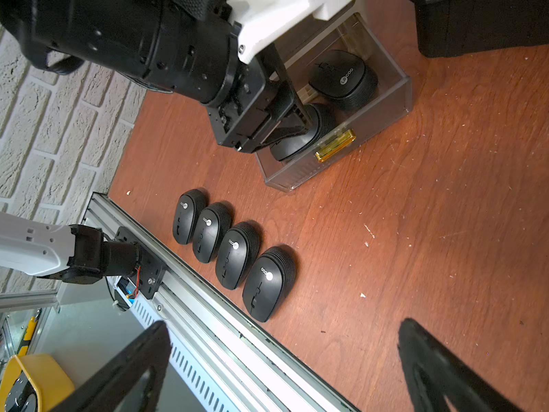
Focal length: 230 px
How much distance separates the camera from the point at [256, 297]?
(A) 52.5cm (B) 86.3cm (C) 31.9cm (D) 19.4cm
Answer: C
How far does the camera sit from the point at [71, 313]?
(A) 27.6cm (B) 18.5cm (C) 61.4cm (D) 41.2cm
Answer: C
What distance is the point at [152, 45] from the camera at?
(A) 20.7cm (B) 14.1cm (C) 45.0cm (D) 30.5cm
Answer: B
